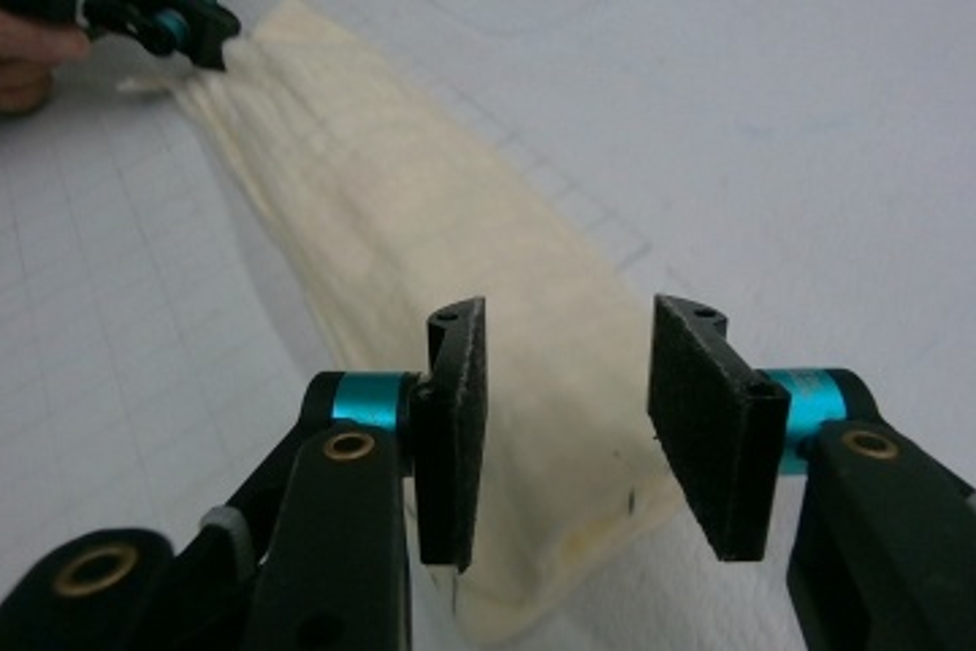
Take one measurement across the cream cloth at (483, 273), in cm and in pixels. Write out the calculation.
Actual size ~ 8.8 cm
Edges: (333, 353), (570, 227)
Apparent size = sqrt((570 - 333)**2 + (353 - 227)**2) = 268 px
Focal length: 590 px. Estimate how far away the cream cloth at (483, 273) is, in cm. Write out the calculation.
Distance from the camera = focal length * actual size / apparent size = 590 * 8.8 / 268 = 19.4 cm
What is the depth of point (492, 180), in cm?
21.7
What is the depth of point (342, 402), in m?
0.078
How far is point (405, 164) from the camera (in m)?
0.225
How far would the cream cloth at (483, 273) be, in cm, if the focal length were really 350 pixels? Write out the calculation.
Distance from the camera = focal length * actual size / apparent size = 350 * 8.8 / 268 = 11.5 cm
